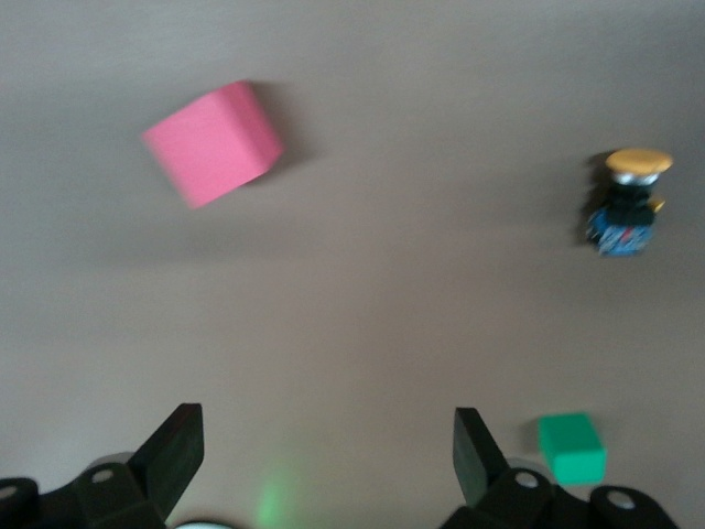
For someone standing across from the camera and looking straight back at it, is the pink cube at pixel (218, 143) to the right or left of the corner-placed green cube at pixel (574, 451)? right
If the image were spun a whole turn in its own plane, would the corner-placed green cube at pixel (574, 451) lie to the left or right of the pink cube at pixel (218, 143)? right
